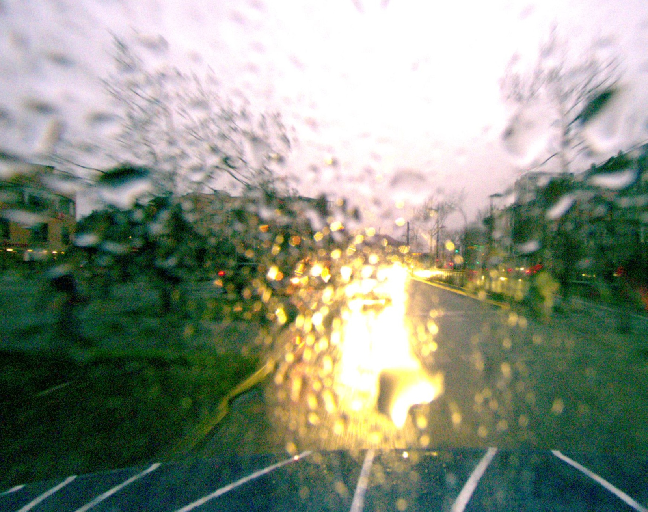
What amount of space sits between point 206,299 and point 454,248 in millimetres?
63788

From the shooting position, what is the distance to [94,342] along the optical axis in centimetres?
802

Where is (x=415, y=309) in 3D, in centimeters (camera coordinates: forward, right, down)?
(1294, 346, 198)

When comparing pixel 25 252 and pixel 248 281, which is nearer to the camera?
pixel 248 281

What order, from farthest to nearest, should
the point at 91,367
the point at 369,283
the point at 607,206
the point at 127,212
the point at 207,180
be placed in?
the point at 127,212 → the point at 369,283 → the point at 207,180 → the point at 607,206 → the point at 91,367

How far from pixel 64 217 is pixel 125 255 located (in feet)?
112

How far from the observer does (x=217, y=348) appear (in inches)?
299

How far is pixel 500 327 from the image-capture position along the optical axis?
338 inches

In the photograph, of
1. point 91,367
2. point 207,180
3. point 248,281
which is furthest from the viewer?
point 248,281

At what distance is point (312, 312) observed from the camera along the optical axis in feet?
39.0

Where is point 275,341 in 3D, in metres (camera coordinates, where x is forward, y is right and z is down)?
(8.21, -1.02, 1.93)

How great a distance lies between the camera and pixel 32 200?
5554cm

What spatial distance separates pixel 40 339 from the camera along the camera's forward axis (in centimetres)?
836

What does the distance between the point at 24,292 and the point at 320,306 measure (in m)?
14.9

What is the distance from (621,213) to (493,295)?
8.67 meters

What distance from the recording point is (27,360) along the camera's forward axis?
21.7ft

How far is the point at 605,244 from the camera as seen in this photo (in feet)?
173

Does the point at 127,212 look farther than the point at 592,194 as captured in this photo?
No

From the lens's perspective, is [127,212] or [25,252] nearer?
[127,212]

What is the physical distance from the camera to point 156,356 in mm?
6970

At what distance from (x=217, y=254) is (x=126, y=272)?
15917 mm

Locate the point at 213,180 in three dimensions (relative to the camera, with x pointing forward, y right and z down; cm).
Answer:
(1109, -310, -216)

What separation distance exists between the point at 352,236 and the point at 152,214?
79.0 ft
